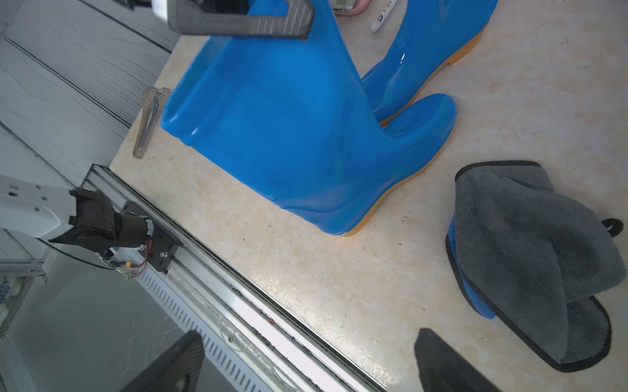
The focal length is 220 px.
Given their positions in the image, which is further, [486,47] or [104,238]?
[104,238]

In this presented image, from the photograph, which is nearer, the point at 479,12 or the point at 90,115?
the point at 479,12

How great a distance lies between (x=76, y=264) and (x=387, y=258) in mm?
726

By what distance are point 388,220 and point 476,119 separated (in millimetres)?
178

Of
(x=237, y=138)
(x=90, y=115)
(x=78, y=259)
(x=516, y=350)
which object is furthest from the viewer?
(x=90, y=115)

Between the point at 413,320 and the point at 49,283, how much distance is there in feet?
2.806

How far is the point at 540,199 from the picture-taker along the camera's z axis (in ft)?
0.727

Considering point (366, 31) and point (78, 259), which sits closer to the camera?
point (366, 31)

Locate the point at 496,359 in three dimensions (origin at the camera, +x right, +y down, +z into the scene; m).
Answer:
(0.216, 0.166, 0.254)

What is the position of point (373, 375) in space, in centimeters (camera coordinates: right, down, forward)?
(8.5, 21.1, 29.2)

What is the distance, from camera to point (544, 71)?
288 mm

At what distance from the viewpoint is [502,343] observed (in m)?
0.255

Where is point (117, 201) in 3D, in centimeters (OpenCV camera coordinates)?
(-45.2, -0.9, 51.6)

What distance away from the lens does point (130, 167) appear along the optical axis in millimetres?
548

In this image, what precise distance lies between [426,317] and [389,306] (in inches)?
1.76

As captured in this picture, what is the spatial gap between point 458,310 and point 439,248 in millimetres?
73

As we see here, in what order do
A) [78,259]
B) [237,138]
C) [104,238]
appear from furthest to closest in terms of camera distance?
[78,259] → [104,238] → [237,138]

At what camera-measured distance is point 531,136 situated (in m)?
0.281

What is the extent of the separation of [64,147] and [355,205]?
2.847 ft

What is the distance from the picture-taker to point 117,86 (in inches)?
24.16

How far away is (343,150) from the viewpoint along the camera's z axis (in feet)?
0.616

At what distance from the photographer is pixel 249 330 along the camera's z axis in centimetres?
36.4

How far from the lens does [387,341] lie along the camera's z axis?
29.4 cm
